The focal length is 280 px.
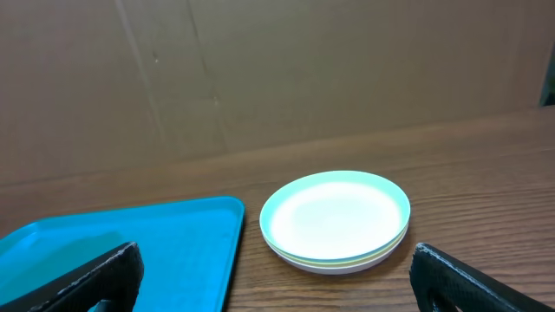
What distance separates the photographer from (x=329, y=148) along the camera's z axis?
0.572 m

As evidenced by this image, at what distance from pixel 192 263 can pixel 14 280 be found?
259 mm

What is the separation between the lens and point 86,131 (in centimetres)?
65.2

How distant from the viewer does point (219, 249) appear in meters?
0.361

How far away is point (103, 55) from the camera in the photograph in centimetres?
57.6

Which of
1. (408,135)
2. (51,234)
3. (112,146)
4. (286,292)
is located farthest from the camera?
(112,146)

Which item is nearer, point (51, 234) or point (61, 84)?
point (51, 234)

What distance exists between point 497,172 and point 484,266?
7.52 inches

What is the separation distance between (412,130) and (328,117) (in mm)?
173

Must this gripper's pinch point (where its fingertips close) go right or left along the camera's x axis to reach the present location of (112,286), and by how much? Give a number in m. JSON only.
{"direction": "left", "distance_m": 0.046}

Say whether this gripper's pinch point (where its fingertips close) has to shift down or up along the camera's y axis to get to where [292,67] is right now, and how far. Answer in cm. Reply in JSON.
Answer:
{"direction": "up", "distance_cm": 21.0}

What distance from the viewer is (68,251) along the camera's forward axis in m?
0.415

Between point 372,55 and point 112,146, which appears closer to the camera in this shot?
point 372,55

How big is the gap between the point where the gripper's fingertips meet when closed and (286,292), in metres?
0.223

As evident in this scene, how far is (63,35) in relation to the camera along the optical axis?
22.23 inches

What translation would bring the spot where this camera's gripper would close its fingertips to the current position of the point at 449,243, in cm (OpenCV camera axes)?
(19.2, 6.2, 21.2)

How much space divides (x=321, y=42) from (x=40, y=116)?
2.143ft

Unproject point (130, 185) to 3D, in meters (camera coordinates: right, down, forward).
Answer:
(-0.303, 0.063, 0.588)

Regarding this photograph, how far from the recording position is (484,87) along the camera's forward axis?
1.823ft

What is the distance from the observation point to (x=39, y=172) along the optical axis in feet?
2.326

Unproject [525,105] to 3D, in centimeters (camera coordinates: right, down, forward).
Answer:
(51.0, -10.1, 56.6)

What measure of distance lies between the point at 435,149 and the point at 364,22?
0.265m

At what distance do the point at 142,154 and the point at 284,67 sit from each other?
389 mm

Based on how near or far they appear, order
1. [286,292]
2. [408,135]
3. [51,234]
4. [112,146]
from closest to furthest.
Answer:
[286,292] → [51,234] → [408,135] → [112,146]

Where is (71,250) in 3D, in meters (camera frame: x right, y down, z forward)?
(-0.304, 0.144, 0.416)

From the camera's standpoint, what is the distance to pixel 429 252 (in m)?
0.085

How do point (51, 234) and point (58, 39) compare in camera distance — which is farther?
point (58, 39)
